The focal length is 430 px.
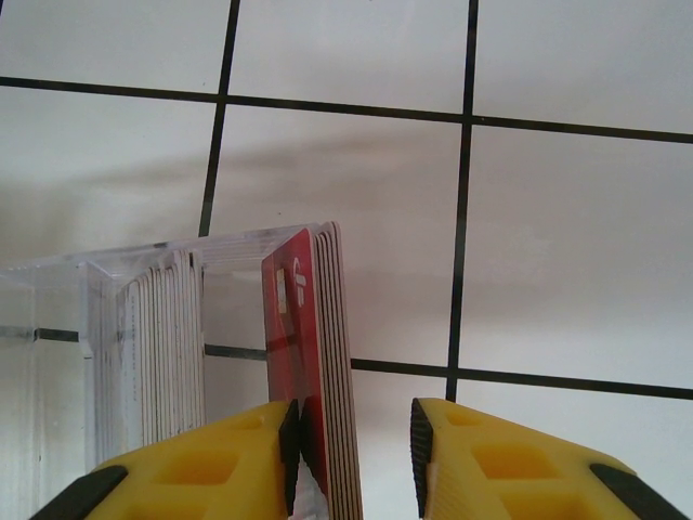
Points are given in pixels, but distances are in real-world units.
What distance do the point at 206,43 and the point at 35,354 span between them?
14.0 cm

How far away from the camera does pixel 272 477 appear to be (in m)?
0.073

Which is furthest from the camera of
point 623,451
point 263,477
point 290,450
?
point 623,451

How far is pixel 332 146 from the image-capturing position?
17.0 centimetres

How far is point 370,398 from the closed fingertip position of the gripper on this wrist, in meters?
0.068

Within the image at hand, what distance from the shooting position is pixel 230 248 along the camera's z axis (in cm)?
16.3

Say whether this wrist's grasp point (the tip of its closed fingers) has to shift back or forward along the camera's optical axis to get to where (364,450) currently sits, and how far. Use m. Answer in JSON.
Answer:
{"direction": "forward", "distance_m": 0.064}

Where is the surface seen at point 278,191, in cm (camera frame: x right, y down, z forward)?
(-2.6, -2.9, 16.9)

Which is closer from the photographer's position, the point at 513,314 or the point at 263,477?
the point at 263,477

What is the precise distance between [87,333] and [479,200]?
15.8cm

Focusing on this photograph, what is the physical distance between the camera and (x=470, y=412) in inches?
3.19

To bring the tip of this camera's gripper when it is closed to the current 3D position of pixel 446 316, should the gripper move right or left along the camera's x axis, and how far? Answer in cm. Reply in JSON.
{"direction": "right", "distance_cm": 3.6}

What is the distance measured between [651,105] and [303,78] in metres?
0.142

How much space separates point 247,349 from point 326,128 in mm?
92

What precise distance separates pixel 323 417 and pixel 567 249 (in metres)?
0.126

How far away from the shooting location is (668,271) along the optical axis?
0.164 m

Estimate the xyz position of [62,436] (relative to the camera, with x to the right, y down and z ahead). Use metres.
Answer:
(-0.106, 0.064, 0.158)

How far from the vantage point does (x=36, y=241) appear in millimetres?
167

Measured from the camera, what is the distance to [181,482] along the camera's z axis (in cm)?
7.0

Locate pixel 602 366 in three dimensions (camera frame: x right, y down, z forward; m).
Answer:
(0.097, 0.039, 0.160)

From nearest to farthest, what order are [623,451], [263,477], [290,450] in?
[263,477] < [290,450] < [623,451]

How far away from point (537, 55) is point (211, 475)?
0.188 metres

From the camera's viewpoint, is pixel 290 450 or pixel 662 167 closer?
pixel 290 450

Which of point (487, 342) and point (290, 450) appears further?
point (487, 342)

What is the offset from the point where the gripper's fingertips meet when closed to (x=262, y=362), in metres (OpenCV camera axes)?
(-0.033, 0.002, 0.067)

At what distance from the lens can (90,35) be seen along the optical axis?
6.95 inches

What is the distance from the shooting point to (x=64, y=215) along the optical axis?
16.8 centimetres
